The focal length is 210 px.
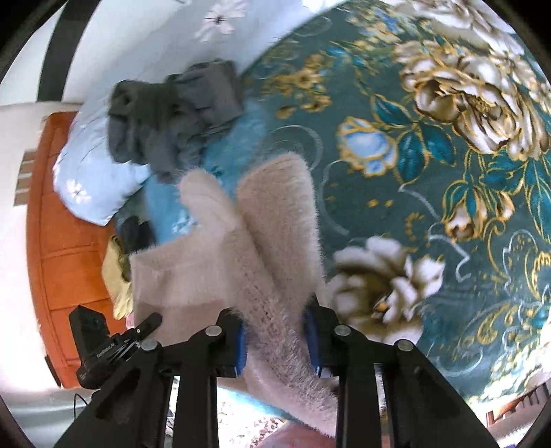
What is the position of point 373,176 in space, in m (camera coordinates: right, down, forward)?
(0.118, -0.071, 0.230)

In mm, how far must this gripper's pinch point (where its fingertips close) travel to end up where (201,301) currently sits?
88

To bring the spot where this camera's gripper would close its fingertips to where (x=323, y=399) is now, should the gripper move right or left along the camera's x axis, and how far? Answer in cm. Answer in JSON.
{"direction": "right", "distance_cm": 2.5}

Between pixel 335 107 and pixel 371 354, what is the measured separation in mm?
290

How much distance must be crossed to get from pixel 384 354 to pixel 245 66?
45.5 centimetres

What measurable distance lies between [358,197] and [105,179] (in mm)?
814

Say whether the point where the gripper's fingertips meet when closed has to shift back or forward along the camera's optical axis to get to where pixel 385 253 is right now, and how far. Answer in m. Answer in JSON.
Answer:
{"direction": "forward", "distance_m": 0.100}

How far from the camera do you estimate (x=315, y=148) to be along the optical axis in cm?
27.2

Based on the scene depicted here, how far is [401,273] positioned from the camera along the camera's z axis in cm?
21.9

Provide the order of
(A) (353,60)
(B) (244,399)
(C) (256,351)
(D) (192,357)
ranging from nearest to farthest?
(D) (192,357) < (C) (256,351) < (A) (353,60) < (B) (244,399)

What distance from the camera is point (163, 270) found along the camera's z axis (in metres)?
0.204

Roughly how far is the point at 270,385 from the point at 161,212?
1.866 feet

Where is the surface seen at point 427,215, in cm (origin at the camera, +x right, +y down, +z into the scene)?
(17.2, -2.2, 19.6)

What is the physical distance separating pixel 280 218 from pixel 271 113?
0.261m

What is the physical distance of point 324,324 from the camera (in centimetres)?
9.0

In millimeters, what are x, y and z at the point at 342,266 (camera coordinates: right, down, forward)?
(86, 41, 265)

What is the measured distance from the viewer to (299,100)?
276mm

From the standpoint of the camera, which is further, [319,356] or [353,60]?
[353,60]

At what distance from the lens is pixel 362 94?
22.1cm

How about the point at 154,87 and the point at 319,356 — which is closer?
the point at 319,356

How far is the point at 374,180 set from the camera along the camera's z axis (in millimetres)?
231

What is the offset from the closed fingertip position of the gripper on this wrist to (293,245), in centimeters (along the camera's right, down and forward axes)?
(0.9, -3.0, -0.5)

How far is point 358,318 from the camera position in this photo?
0.254 m

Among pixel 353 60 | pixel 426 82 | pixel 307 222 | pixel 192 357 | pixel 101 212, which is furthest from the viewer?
pixel 101 212

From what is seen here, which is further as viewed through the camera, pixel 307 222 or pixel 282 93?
pixel 282 93

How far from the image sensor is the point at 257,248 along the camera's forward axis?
0.402 ft

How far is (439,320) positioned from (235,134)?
17.20 inches
